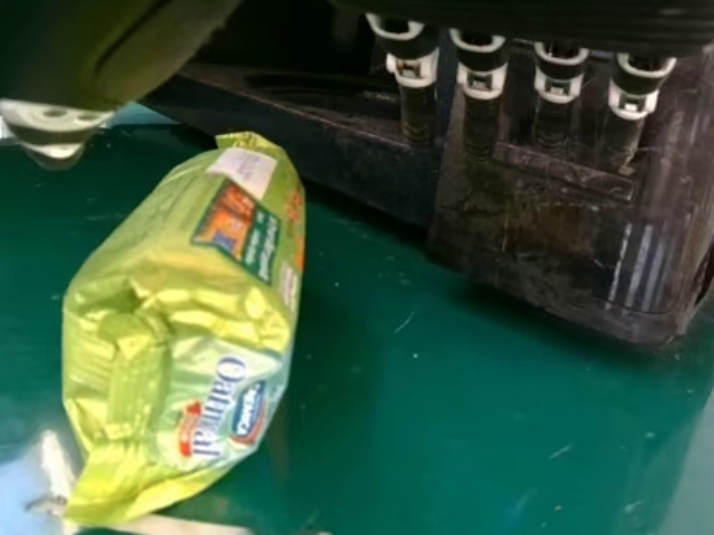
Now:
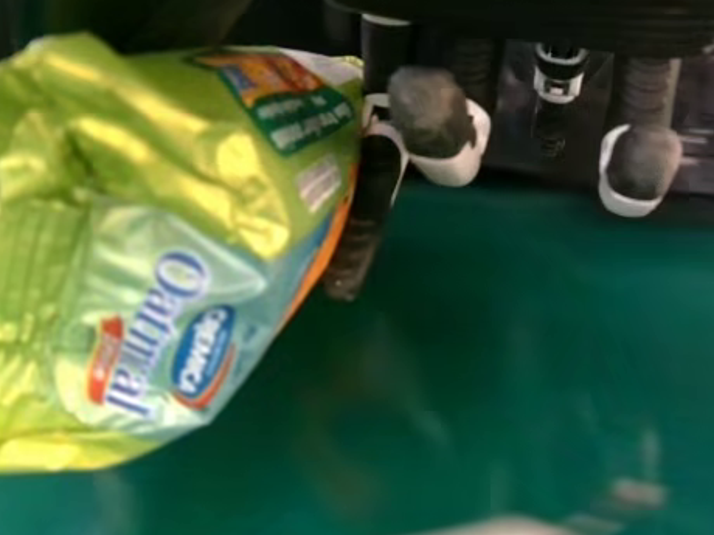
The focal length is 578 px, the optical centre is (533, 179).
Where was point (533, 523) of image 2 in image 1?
[236, 525]
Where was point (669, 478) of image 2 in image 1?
[340, 533]
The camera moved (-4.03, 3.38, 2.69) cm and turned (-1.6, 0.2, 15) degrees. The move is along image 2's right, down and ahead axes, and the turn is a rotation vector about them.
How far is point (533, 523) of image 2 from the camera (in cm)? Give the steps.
Same point in image 1: (236, 525)
Lens distortion: too large to triangulate
Estimated depth ≈ 7.1 cm
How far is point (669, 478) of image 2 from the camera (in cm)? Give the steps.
Same point in image 1: (340, 533)
Lens distortion: too large to triangulate
Estimated depth ≈ 7.8 cm
